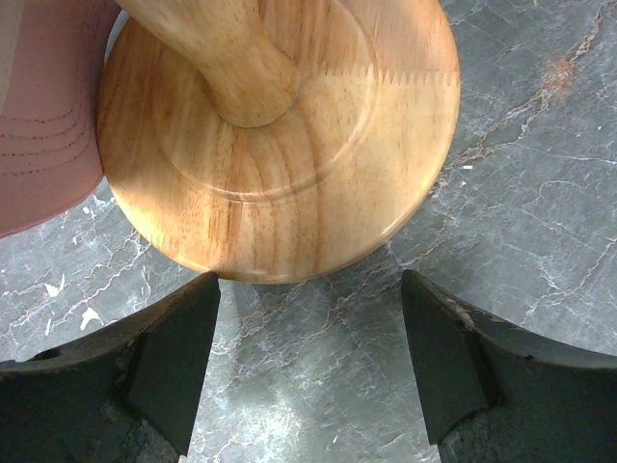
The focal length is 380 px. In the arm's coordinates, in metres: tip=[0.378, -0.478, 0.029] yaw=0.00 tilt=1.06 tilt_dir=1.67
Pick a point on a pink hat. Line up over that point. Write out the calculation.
Pink hat: pixel (67, 169)
Where the gripper would land: (308, 279)
Error right in the image ≈ -0.078 m
Error up in the image ≈ 0.038 m
Image right, in the arm's axes = (cos(yaw), sin(yaw)) = (cos(0.00), sin(0.00)) = (1.000, 0.000)
Image up, in the arm's axes = (-sin(yaw), cos(yaw)) = (0.000, 1.000)
Move = error right × image right + error up × image up = -0.078 × (1.000, 0.000) + 0.038 × (0.000, 1.000) = (-0.078, 0.038) m
Target = tip + move = (0.378, -0.478) + (-0.078, 0.038) = (0.300, -0.440) m
Distance to move = √((-0.078)² + 0.038²) = 0.087 m
Lined up to begin with (within 0.02 m)? 0.087 ≥ 0.02, so no
